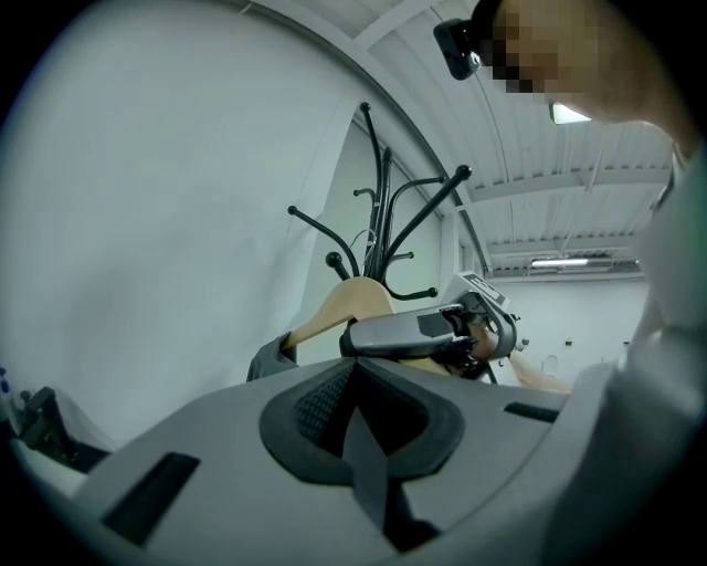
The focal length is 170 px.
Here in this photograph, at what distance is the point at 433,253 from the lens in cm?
167.9

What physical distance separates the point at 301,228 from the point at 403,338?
0.492 m

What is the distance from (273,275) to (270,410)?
44.4cm

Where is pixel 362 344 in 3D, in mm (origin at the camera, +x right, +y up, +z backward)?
(5, -42, -106)

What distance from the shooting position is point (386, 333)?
11.1 centimetres

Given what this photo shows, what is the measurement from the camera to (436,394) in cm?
6.1

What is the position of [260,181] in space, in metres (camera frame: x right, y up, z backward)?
(-0.279, 0.294, -0.411)

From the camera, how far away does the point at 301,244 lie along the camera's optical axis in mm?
504

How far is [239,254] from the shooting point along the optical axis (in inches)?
15.04

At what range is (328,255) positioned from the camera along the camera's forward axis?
0.213 meters

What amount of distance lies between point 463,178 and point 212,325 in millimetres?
575

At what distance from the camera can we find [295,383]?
0.074m

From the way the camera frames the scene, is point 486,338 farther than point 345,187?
No

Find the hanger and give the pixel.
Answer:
(350,305)

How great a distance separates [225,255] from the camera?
0.360m

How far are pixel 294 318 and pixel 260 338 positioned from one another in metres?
0.114

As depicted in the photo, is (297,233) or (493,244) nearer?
(297,233)

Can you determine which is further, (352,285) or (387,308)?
(352,285)
